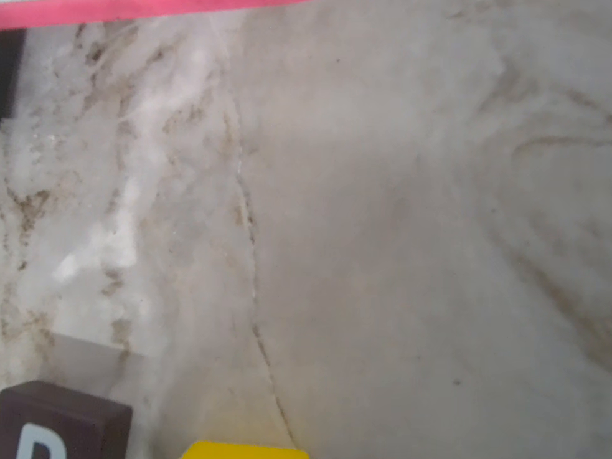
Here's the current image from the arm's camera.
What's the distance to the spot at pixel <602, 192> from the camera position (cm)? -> 10.7 centimetres
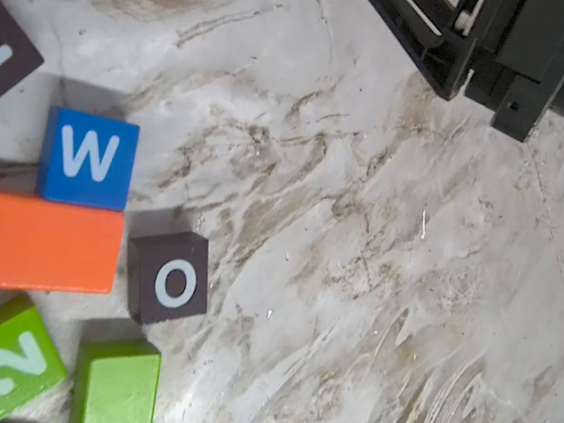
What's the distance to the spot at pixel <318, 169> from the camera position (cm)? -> 27.2 centimetres
